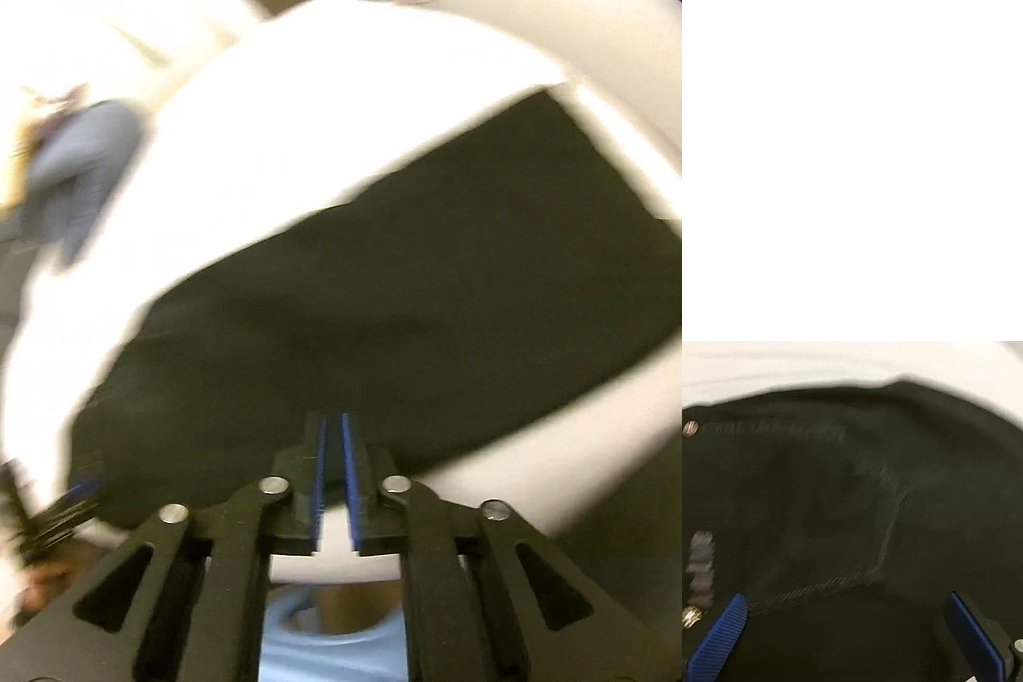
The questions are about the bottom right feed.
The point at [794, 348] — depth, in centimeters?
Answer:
~24.4 centimeters
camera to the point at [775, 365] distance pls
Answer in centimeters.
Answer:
~22.2 centimeters
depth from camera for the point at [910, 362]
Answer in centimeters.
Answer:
~28.9 centimeters
